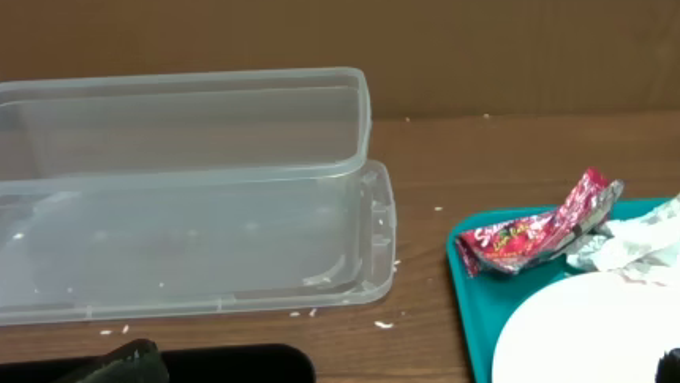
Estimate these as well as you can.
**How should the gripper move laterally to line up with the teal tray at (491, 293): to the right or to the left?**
right

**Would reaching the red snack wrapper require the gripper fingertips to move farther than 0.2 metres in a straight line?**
Yes

